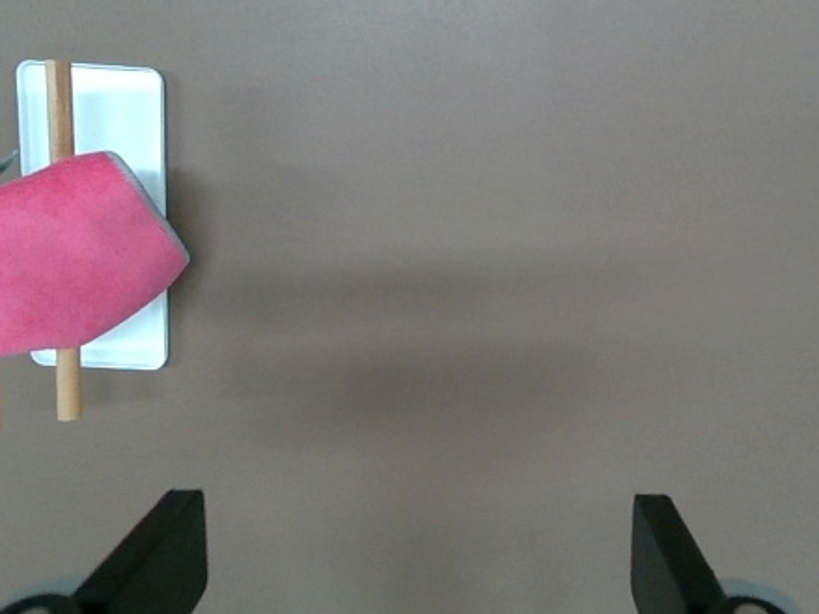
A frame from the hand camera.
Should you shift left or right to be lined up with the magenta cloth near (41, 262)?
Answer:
Left!
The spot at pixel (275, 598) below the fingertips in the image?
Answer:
Yes.
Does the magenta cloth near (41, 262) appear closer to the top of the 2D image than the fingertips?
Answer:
Yes.
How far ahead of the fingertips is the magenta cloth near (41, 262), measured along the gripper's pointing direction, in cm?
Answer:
Roughly 28.4 centimeters ahead of the tips.
